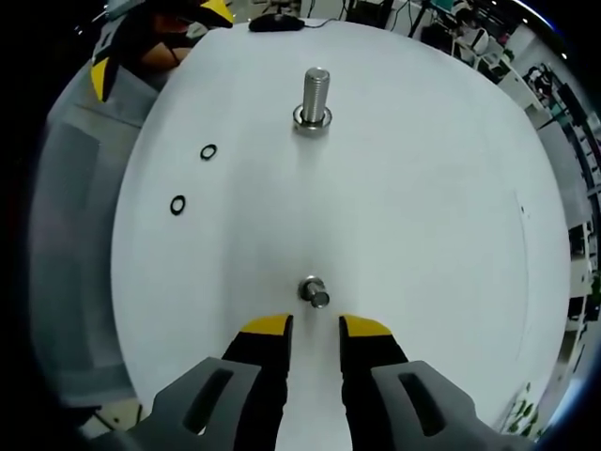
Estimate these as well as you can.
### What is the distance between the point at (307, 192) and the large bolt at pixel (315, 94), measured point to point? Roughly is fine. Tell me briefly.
Roughly 8 centimeters in a straight line.

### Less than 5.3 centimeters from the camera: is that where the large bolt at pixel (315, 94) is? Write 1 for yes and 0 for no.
0

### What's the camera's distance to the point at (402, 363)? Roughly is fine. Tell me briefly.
Its depth is about 6 centimeters.

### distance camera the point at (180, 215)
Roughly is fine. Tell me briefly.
It's 15 centimeters away.

